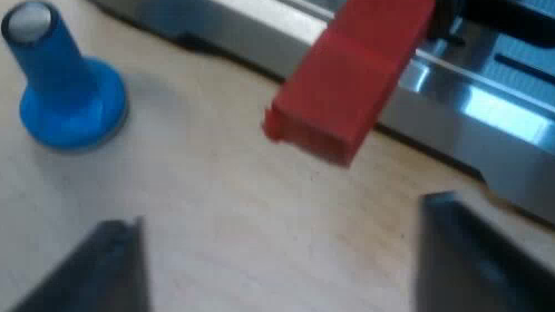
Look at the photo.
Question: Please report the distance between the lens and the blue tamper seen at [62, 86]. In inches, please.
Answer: About 12.2 in.

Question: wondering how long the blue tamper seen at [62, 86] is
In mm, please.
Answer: close to 72 mm

